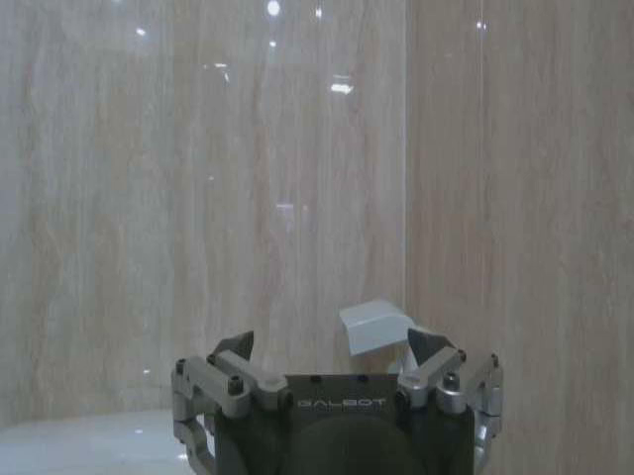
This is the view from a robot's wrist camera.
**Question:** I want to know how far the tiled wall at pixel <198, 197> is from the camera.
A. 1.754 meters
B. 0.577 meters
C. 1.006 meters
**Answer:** B.

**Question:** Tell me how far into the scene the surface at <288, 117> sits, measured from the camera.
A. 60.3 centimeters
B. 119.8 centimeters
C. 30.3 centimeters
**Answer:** A.

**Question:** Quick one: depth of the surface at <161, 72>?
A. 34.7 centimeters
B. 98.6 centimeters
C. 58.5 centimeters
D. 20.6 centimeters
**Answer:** C.

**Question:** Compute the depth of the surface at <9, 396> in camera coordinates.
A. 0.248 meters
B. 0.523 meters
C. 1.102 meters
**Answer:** B.

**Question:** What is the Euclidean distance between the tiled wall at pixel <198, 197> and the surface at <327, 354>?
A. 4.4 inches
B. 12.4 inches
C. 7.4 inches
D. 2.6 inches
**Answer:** B.

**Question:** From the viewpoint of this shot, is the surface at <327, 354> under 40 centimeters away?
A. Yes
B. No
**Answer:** B.

